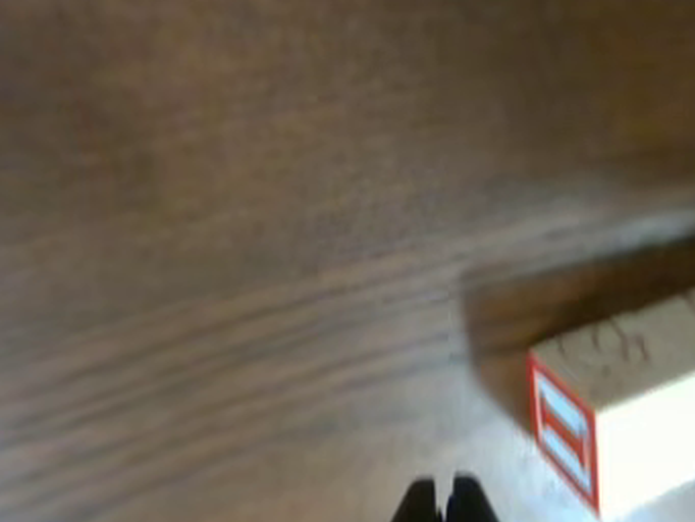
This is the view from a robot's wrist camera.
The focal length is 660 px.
How far from the spot at [357, 135] is the spot at [58, 300]?
(A) 6.1cm
(B) 3.5cm
A
Say the depth of the spot at [58, 300].
(A) 26.2cm
(B) 12.5cm
B
How far does the camera sit from the spot at [357, 135]?
(A) 6.1cm
(B) 12.8cm
B
What's the depth to the spot at [565, 160]?
(A) 27.0cm
(B) 52.1cm
(C) 14.0cm
C
Give me the depth of the spot at [620, 7].
(A) 31.5cm
(B) 13.1cm
(C) 20.3cm
B
I need the actual distance from the spot at [579, 33] to the spot at [512, 131], not the on-screen one.
2.4cm.
Please tell me the depth of the spot at [512, 131] as seen from the camera.
(A) 13.5cm
(B) 6.9cm
A
